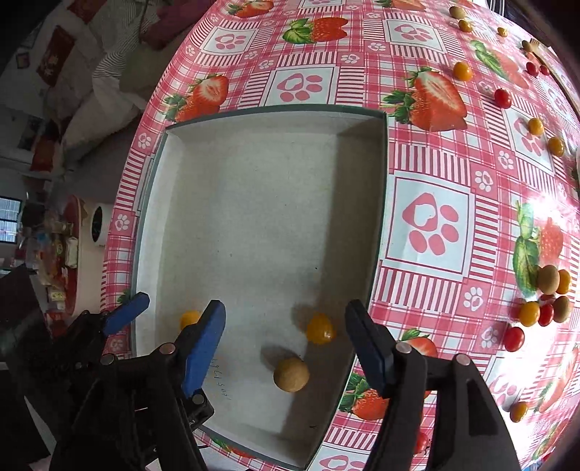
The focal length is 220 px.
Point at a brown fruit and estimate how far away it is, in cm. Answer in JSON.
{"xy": [290, 375], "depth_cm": 13.8}
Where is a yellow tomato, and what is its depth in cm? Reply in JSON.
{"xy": [321, 331], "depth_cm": 14.7}
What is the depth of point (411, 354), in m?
0.07
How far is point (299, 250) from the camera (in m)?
0.17
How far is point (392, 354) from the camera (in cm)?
7.0
